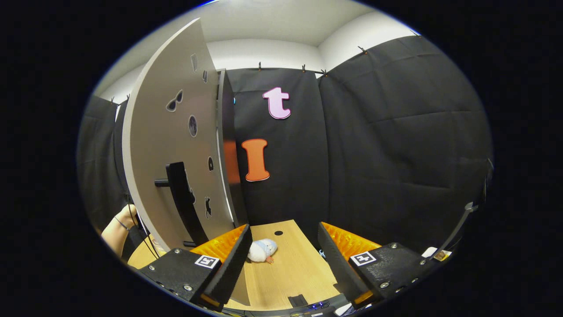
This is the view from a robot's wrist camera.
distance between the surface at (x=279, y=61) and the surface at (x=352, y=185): 1.362 m.
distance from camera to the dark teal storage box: Dark teal storage box not visible.
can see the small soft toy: Y.
